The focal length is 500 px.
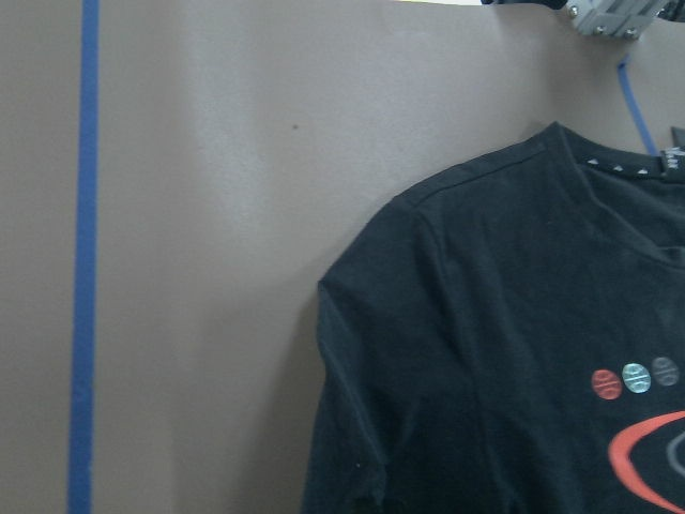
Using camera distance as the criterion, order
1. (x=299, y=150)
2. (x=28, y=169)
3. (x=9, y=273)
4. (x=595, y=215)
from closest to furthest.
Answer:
1. (x=9, y=273)
2. (x=28, y=169)
3. (x=299, y=150)
4. (x=595, y=215)

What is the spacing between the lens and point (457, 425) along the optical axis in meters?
0.264

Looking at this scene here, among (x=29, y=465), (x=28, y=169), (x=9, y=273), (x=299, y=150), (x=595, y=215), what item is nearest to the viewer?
(x=29, y=465)

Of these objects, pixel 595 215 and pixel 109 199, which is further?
pixel 595 215

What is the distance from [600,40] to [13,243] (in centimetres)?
45.4

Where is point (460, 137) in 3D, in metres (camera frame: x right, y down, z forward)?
(0.082, -0.085, 0.346)

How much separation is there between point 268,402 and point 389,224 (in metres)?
0.123

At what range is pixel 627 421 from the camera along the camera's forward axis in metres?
0.286

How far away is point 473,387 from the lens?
272 millimetres

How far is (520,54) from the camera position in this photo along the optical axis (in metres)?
0.391

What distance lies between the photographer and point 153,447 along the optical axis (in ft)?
0.757

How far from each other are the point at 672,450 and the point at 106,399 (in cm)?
30.7

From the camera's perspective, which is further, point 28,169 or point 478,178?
point 478,178

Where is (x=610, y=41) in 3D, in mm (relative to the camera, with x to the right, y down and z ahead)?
(227, -185, 420)

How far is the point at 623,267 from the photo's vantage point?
0.329m

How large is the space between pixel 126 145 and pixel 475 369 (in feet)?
0.770

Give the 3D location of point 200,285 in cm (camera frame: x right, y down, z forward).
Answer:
(-7.6, 1.3, 26.5)

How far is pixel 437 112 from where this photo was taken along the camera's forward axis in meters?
0.350

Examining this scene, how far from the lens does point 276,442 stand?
0.244 metres

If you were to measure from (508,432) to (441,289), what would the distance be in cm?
8.4

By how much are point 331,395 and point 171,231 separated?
0.123 meters

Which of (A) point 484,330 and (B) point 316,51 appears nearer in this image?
(A) point 484,330

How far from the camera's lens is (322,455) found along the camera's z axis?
24.3 cm
